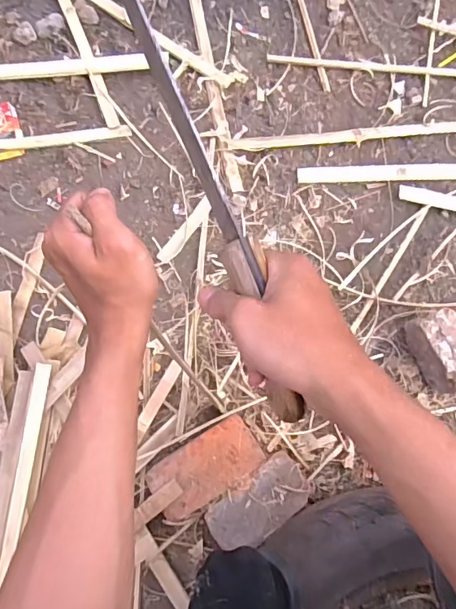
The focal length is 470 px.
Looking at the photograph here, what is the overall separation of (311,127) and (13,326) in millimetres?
648

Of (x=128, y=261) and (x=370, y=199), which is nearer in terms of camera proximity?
(x=128, y=261)

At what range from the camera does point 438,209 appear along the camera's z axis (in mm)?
858

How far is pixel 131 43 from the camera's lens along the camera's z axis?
3.010 ft

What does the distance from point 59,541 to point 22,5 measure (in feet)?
3.43

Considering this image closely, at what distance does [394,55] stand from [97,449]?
0.94 m

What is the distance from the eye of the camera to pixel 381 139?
2.860 feet

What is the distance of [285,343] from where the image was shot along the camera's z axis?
0.29 meters

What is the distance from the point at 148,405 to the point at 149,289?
467 mm

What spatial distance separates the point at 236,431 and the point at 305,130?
562mm

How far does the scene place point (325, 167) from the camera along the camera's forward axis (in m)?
0.87

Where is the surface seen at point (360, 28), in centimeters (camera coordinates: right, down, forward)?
(26.5, -55.4, 94.1)

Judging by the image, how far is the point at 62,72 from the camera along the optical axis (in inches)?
35.22

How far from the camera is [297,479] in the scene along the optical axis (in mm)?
721

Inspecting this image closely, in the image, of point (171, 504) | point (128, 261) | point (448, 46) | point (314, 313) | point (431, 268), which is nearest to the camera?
point (314, 313)

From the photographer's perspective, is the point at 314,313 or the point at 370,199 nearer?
the point at 314,313

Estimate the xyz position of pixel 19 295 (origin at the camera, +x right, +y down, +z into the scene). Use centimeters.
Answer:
(-36.2, -1.5, 80.5)

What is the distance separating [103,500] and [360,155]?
769mm

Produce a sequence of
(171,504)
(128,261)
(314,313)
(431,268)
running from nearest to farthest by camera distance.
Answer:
(314,313) → (128,261) → (171,504) → (431,268)

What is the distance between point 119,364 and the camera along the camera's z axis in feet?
1.10

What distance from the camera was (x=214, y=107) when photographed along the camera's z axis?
2.895 ft

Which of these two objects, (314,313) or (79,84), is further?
(79,84)

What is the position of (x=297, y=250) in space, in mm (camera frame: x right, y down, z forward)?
(121, -96, 832)
